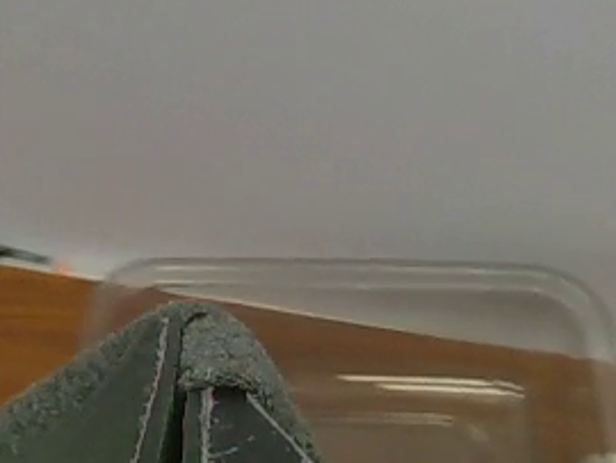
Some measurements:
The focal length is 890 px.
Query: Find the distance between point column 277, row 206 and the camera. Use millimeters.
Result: Roughly 569 millimeters.
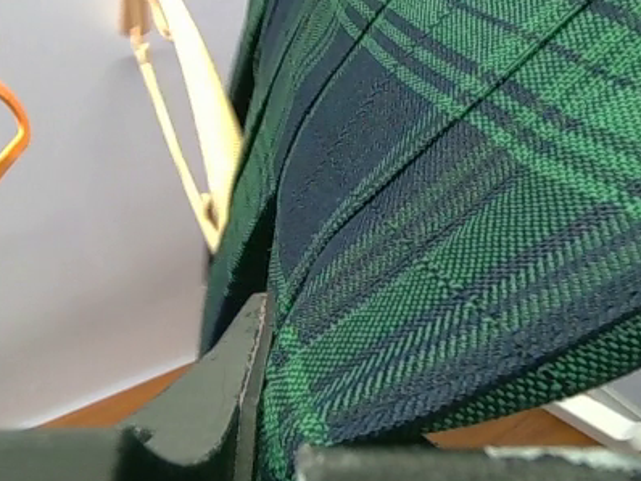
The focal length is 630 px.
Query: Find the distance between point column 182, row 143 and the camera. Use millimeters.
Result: Roughly 687 millimeters.
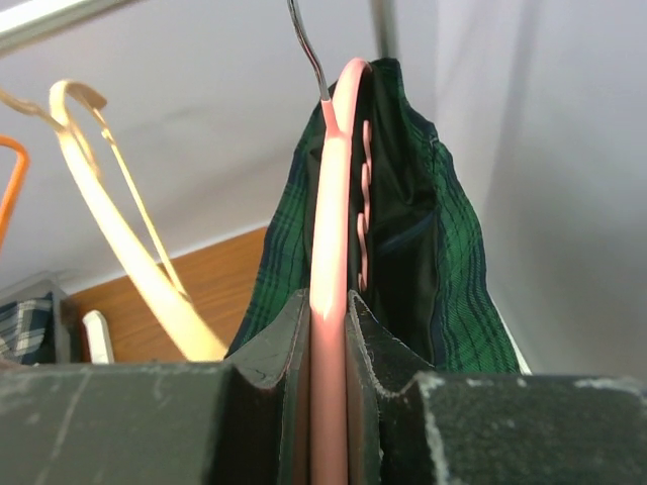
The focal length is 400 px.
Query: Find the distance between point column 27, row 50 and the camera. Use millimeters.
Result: Roughly 470 millimeters.
